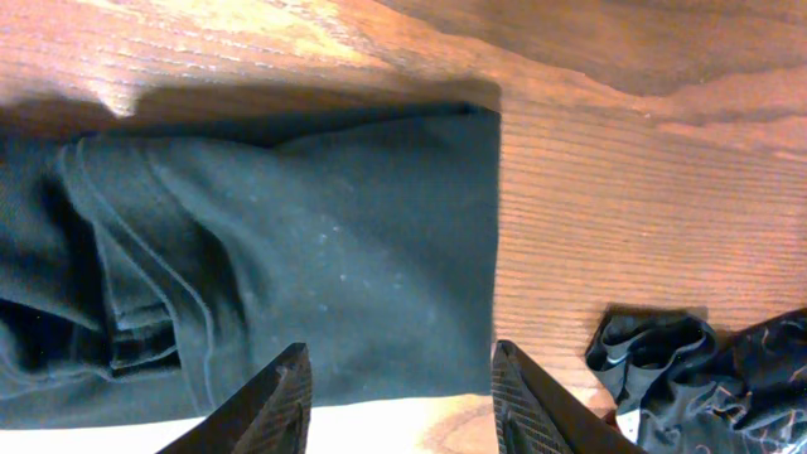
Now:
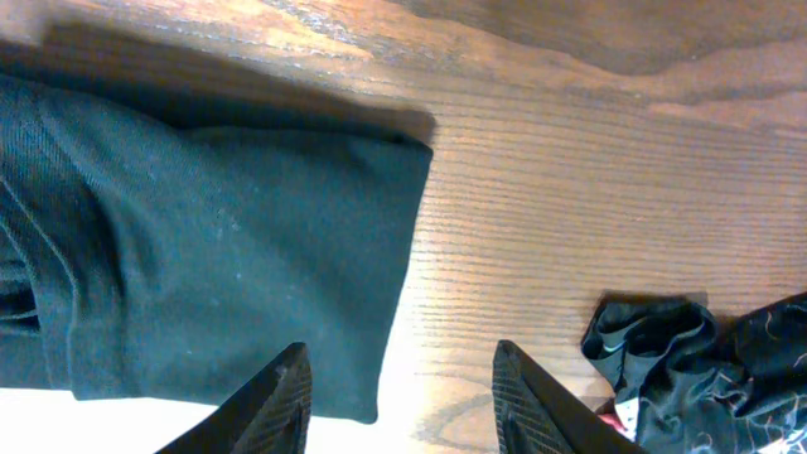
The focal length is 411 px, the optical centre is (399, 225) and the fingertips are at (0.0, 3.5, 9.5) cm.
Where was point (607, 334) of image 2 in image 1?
[611, 346]
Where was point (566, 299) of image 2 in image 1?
[573, 311]
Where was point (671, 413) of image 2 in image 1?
[671, 425]
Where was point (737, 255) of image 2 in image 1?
[736, 271]
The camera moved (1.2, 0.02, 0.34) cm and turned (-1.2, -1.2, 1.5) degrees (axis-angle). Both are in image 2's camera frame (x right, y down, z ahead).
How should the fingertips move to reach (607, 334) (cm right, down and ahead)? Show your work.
Same point in image 1: (611, 346)
Lens distortion: small
Corrected for the turn = (611, 346) rotated by (1.2, 1.2, -1.5) degrees = (624, 332)
Disparity in x = 624 - 607 = 17 px
Pixels from centre = 624 - 399 = 225 px
Depth = (focal length * move right - pixels from centre * move ahead) / disparity = (411 * 1.2 - 225 * 0.34) / 17 = (493.2 - 76.5) / 17 = 416.7 / 17 = 24.5 cm
Right of the camera = (x - centre x) * depth / focal length = (607 - 399) * 24.5 / 411 = 12.4 cm
Down from the camera = (y - centre y) * depth / focal length = (334 - 225) * 24.5 / 411 = 6.5 cm
From the fingertips = (right, down, depth) - fingertips = (12.4, 6.5, 24.5) - (0.0, 3.5, 9.5) = (12.4, 3.0, 15.0) cm
Between the fingers? no
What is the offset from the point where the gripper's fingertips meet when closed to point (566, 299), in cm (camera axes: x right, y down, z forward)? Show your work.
Same point in image 1: (573, 311)
Lens distortion: small
Corrected for the turn = (573, 311) rotated by (1.2, 1.2, -1.5) degrees = (585, 298)
Disparity in x = 585 - 566 = 19 px
Pixels from centre = 585 - 399 = 186 px
Depth = (focal length * move right - pixels from centre * move ahead) / disparity = (411 * 1.2 - 186 * 0.34) / 19 = (493.2 - 63.24) / 19 = 429.96 / 19 = 22.6 cm
Right of the camera = (x - centre x) * depth / focal length = (566 - 399) * 22.6 / 411 = 9.2 cm
Down from the camera = (y - centre y) * depth / focal length = (299 - 225) * 22.6 / 411 = 4.1 cm
From the fingertips = (right, down, depth) - fingertips = (9.2, 4.1, 22.6) - (0.0, 3.5, 9.5) = (9.2, 0.6, 13.1) cm
Between the fingers? no
